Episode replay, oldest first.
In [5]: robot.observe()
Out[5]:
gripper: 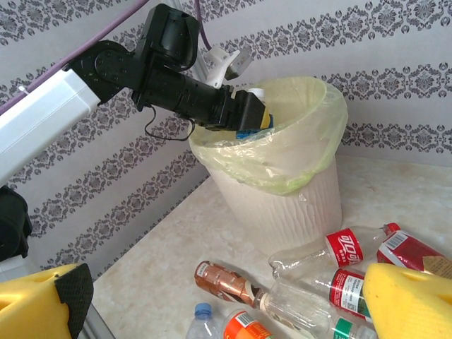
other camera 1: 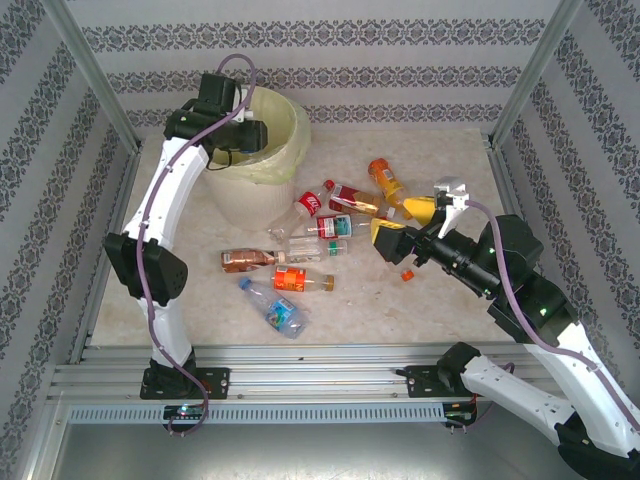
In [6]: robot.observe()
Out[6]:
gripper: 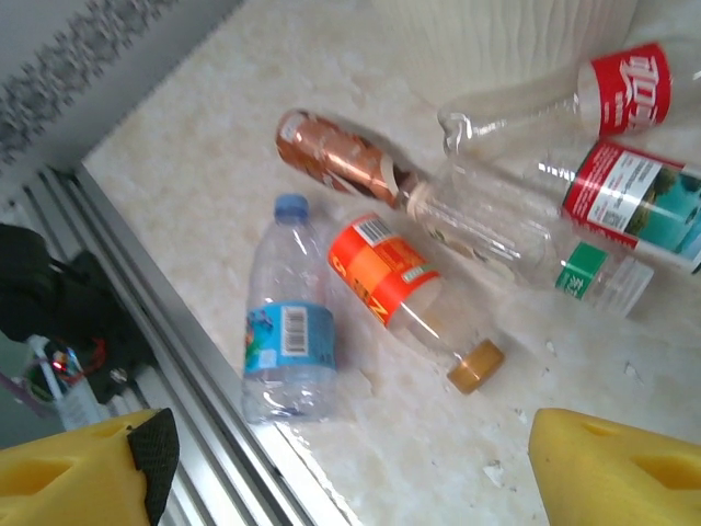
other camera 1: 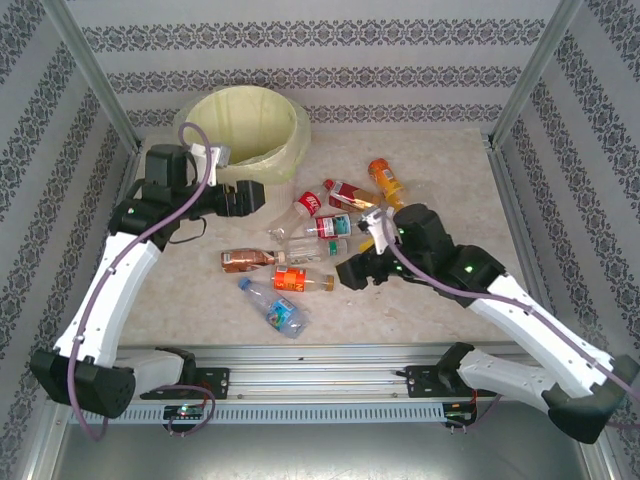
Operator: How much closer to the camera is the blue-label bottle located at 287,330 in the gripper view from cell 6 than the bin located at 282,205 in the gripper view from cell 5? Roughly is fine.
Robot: 162 mm.
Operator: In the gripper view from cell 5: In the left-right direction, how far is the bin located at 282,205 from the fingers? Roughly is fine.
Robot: 98 mm to the right.
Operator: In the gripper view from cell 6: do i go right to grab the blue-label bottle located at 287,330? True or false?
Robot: False.
